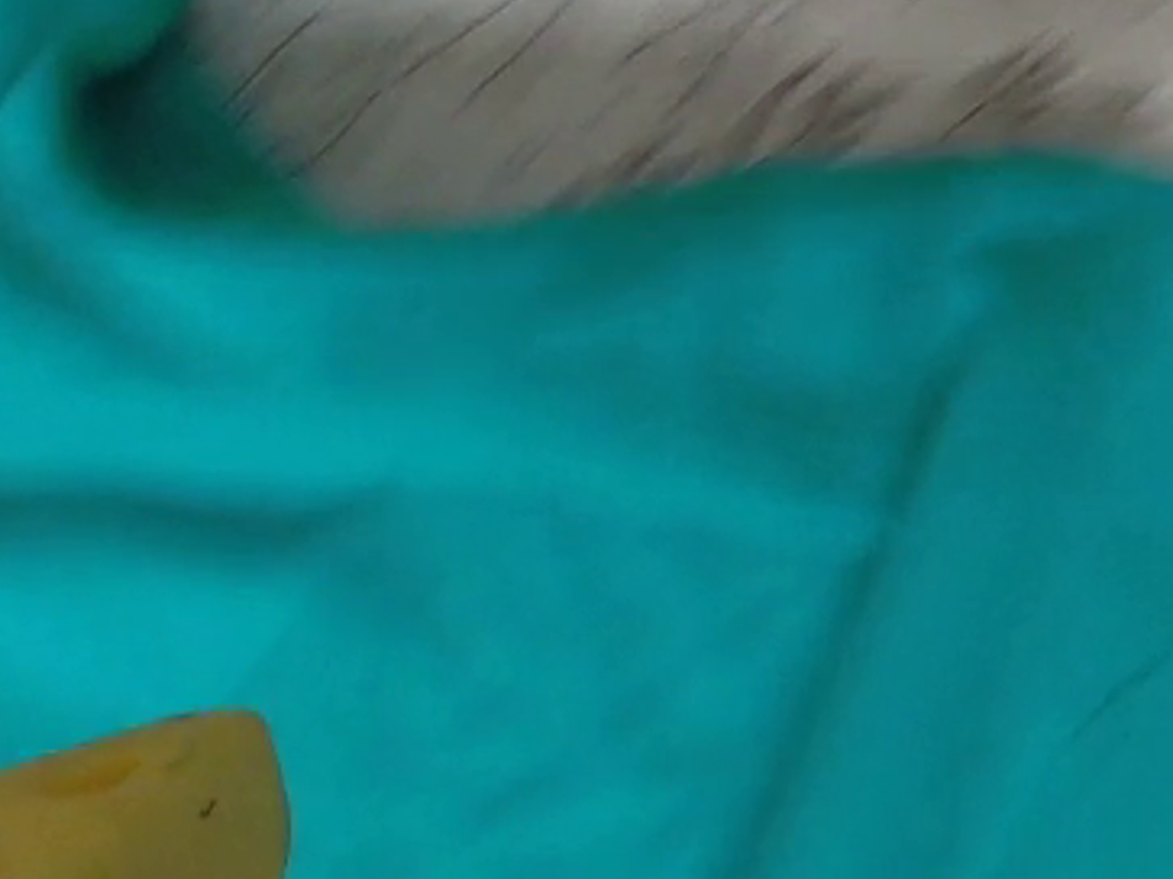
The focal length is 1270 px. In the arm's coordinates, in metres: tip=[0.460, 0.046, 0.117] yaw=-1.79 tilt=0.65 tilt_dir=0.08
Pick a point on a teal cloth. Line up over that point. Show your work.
Teal cloth: at (767, 599)
Where the gripper would land: (904, 635)
Offset right in the picture ≈ -0.021 m
Offset up in the picture ≈ 0.004 m
Picture right, in the arm's axes = (cos(yaw), sin(yaw)) = (cos(-1.79), sin(-1.79)) = (-0.217, -0.976)
Picture up, in the arm's axes = (-sin(yaw), cos(yaw)) = (0.976, -0.217)
Move = offset right · picture right + offset up · picture up = -0.021 · (-0.217, -0.976) + 0.004 · (0.976, -0.217) = (0.008, 0.020) m
New position = tip + move = (0.460, 0.046) + (0.008, 0.020) = (0.468, 0.066) m
Distance to move = √(0.008² + 0.020²) = 0.022 m
Already lined up (within 0.02 m)? 0.022 ≥ 0.02, so no
